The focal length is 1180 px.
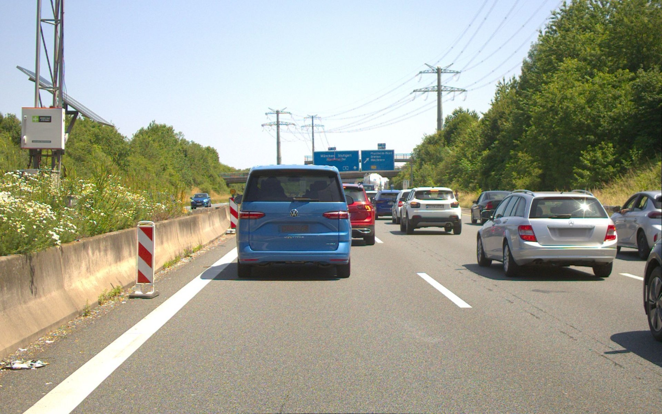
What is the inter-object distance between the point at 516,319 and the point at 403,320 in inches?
51.1

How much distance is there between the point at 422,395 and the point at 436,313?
5818mm

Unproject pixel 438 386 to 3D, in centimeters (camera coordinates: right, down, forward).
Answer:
(85, 141, 912)

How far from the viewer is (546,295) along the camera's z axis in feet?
54.3

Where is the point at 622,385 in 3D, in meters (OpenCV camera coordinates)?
(2.26, 1.40, 9.11)

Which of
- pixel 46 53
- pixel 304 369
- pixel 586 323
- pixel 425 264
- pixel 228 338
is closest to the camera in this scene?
pixel 304 369

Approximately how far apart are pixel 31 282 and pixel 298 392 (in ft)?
13.1

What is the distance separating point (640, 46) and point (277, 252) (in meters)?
59.9

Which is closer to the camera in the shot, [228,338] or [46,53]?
[228,338]

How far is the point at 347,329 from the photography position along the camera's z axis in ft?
41.4

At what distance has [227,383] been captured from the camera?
9.07m

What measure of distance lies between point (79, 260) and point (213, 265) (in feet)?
28.5

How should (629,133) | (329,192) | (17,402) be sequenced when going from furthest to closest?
(629,133), (329,192), (17,402)

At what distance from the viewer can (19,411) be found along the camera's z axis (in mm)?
7942

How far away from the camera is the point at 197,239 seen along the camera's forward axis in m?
27.0

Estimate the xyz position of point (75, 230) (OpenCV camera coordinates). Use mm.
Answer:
(-2896, 314, 13516)

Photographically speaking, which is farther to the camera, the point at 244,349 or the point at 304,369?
the point at 244,349

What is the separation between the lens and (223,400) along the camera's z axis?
8480mm

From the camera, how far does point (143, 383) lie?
9.02 m

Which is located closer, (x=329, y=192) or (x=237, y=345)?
(x=237, y=345)

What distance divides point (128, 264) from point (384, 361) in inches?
278

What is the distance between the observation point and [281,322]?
13139mm

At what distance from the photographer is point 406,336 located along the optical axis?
11824mm
